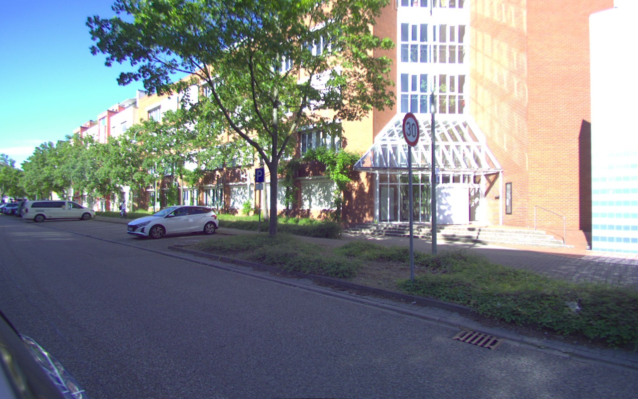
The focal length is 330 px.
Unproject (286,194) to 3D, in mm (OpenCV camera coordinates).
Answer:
(-1963, -287, 23544)

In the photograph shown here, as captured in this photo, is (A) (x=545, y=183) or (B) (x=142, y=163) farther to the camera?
(B) (x=142, y=163)

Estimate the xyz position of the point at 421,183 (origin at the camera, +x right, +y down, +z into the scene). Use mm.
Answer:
(6508, -871, 20155)

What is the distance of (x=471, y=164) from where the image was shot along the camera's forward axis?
20.2 metres

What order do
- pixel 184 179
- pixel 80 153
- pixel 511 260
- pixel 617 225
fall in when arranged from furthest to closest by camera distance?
pixel 80 153
pixel 184 179
pixel 617 225
pixel 511 260

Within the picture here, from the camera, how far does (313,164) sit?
76.6ft

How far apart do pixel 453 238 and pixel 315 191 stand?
34.8ft

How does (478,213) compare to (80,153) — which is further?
(80,153)

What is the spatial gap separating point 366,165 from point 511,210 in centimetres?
818

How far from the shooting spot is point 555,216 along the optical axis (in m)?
16.4

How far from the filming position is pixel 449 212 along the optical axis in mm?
18832

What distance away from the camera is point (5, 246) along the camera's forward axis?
460 inches

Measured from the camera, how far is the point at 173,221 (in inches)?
595

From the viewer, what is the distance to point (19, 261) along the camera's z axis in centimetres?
850

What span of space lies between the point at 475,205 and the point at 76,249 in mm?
20963

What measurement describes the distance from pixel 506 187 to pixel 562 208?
2.66 meters

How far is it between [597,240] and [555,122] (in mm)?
6305

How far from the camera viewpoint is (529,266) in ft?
27.0

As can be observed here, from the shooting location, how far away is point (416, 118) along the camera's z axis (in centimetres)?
585

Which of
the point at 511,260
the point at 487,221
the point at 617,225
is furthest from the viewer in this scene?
the point at 487,221

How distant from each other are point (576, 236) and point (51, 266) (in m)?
18.2

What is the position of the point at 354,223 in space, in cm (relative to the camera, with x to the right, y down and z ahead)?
(240, 147, 1976)
